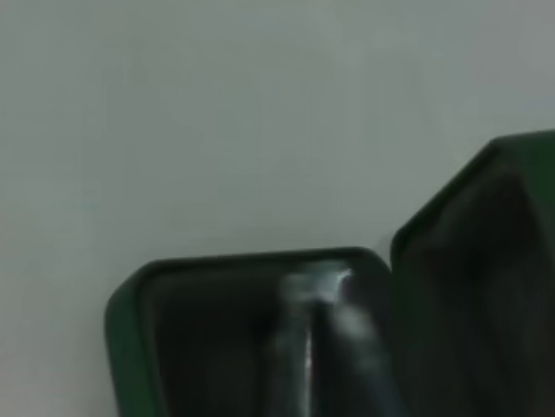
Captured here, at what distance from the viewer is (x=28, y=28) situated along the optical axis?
0.230m

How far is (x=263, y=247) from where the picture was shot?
0.237m

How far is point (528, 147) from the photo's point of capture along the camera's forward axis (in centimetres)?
18.8

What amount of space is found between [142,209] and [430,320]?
0.205 feet

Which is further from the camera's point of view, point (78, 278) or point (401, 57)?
point (401, 57)

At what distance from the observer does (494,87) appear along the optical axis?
11.66 inches

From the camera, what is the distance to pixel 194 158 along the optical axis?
238 millimetres

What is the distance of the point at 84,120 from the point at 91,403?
5.9 centimetres

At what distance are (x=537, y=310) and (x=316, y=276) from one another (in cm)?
5.2

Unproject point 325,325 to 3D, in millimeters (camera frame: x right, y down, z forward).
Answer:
(10, 24, 223)

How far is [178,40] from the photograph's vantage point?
248 millimetres

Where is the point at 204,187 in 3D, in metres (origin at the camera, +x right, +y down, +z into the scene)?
(-0.016, -0.004, 0.236)

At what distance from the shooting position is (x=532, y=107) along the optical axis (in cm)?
30.0

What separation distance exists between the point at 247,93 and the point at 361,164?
33 millimetres

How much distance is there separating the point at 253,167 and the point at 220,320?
42 millimetres

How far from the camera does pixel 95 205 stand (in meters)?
0.222

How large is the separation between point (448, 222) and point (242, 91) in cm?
6.6

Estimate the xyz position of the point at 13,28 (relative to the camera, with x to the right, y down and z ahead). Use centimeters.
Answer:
(-5.5, -3.8, 22.8)

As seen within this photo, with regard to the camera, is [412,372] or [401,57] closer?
[412,372]

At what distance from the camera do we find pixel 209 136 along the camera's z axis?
242 millimetres
